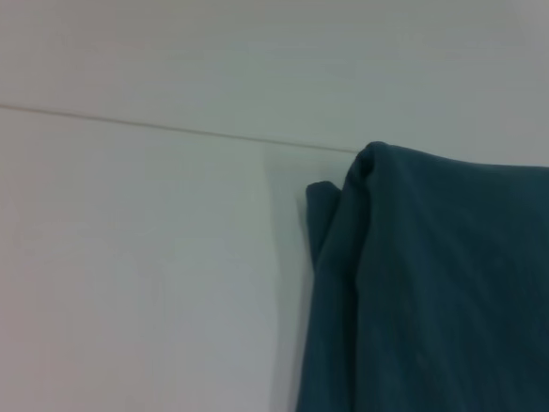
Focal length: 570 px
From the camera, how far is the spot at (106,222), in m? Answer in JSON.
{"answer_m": 0.246}

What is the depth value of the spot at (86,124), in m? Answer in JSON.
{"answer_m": 0.282}

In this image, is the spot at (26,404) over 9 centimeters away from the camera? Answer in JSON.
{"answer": true}

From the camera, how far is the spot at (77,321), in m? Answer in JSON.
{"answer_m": 0.214}

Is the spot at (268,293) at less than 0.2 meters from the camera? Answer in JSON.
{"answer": false}

